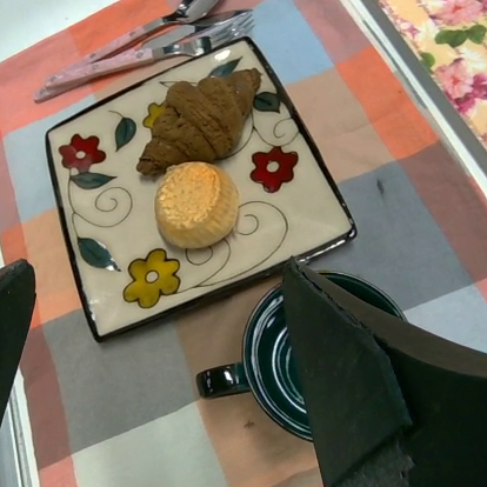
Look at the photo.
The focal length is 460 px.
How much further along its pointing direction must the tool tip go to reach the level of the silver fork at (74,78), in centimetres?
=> 31.8 cm.
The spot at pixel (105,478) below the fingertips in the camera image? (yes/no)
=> Yes.
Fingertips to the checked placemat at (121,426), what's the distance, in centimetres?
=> About 23.1 cm from the checked placemat.
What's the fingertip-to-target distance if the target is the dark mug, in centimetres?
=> 12.9 cm.
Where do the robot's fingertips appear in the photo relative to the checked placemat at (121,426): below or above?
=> In the photo, the robot's fingertips are above the checked placemat at (121,426).
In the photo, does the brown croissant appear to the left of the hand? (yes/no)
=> no
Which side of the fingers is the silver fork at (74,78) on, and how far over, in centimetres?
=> Probably 9.9 cm left.
